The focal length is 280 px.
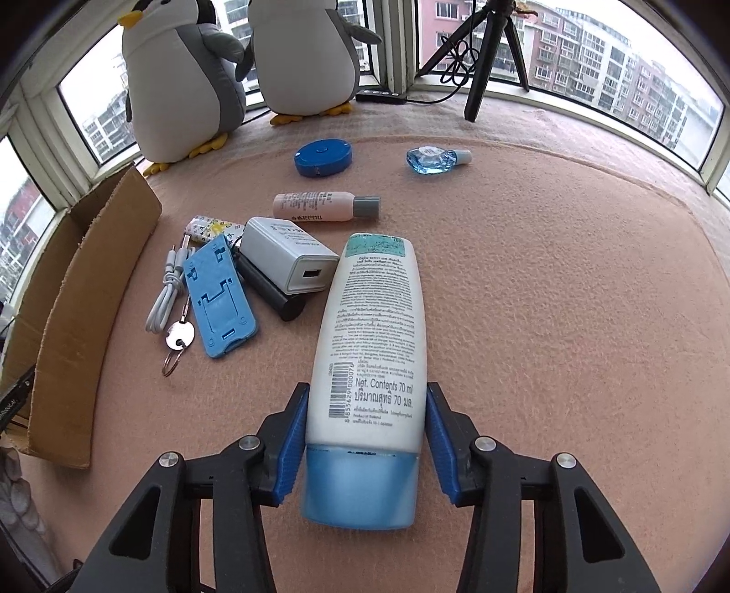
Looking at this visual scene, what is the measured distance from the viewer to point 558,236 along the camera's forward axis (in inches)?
6.45

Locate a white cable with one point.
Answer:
(164, 291)

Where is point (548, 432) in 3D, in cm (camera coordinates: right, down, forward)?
(9.0, 5.7, 10.9)

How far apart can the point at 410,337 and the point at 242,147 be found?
30.6 centimetres

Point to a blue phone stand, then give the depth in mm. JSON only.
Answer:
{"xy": [219, 296], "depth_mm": 149}

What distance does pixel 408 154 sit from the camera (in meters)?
0.196

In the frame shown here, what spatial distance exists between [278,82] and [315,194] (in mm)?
214

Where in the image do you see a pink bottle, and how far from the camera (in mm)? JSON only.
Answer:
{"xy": [325, 206], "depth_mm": 168}

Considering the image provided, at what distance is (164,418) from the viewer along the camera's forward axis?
127 mm

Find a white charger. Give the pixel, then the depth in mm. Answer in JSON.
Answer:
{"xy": [287, 260], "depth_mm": 128}

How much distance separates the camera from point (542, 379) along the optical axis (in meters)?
0.122

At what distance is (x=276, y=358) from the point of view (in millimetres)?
140

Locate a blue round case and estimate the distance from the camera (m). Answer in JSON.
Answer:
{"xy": [323, 158], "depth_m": 0.202}

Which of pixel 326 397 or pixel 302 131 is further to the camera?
pixel 302 131

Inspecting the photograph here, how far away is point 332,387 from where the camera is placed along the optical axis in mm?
98

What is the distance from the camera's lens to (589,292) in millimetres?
141

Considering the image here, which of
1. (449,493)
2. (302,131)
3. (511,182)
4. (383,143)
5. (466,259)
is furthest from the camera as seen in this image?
(302,131)

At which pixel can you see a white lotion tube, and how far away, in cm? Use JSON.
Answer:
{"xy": [372, 346], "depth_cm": 10.4}

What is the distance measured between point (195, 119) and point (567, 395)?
0.446 m

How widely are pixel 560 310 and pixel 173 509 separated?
195 millimetres

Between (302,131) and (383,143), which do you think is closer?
(383,143)

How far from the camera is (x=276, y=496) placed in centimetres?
6.2

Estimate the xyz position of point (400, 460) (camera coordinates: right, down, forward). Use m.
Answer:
(0.011, 0.049, 0.087)
